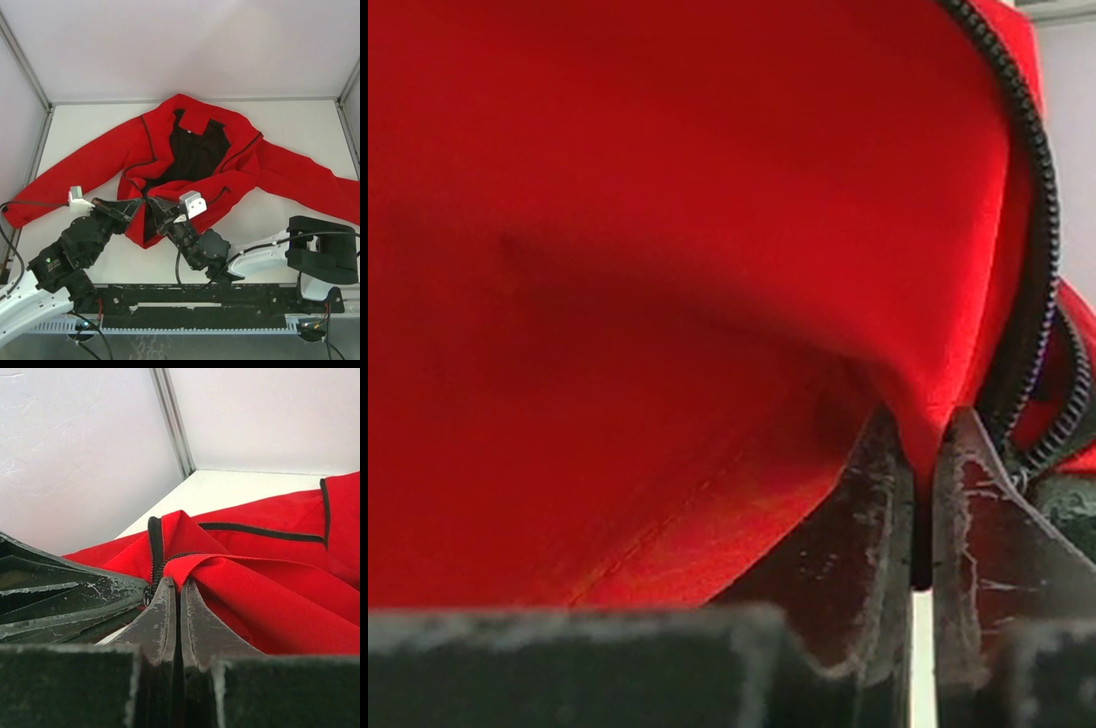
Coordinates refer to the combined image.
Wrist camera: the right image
Along the camera's viewing axis, point (1010, 189) is 13.8 centimeters out.
Along the camera's viewing axis, point (717, 25) is 16.7 centimeters out.
Along the camera's viewing axis, point (777, 154) is 16.2 centimeters out.
Along the camera's viewing axis, point (679, 75) is 17.4 centimeters out.
Along the camera's viewing axis, point (709, 58) is 16.9 centimeters out.
